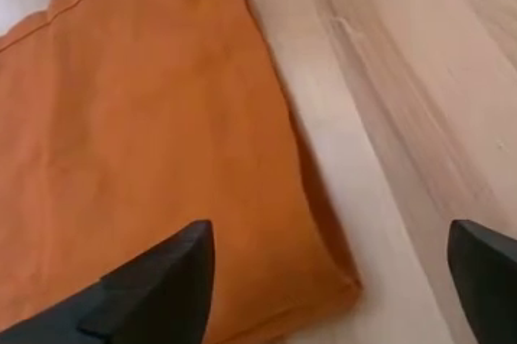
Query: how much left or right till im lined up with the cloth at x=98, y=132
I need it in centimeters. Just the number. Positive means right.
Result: -9.2
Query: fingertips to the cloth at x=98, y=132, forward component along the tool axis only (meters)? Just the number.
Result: 0.096
